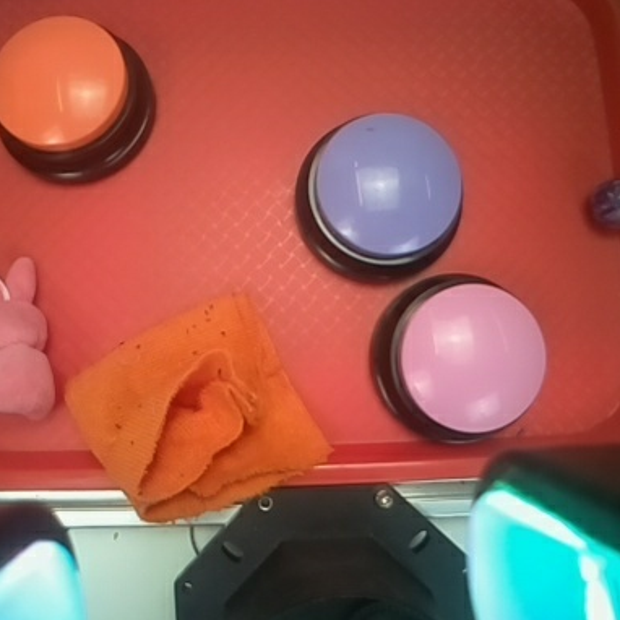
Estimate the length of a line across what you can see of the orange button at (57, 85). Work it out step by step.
True size ~ 6.5 cm
Endpoints: (11, 132), (108, 34)
Size in pixels = sqrt((108 - 11)**2 + (132 - 34)**2) = 138 px
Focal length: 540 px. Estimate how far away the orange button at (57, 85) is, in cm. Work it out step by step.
Depth = focal length * true size / size in pixels = 540 * 6.5 / 138 = 25.4 cm
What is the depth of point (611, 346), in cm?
28.1
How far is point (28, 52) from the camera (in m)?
0.243
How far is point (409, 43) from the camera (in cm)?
29.4
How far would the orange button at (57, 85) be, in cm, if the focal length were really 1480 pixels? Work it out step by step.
Depth = focal length * true size / size in pixels = 1480 * 6.5 / 138 = 69.7 cm
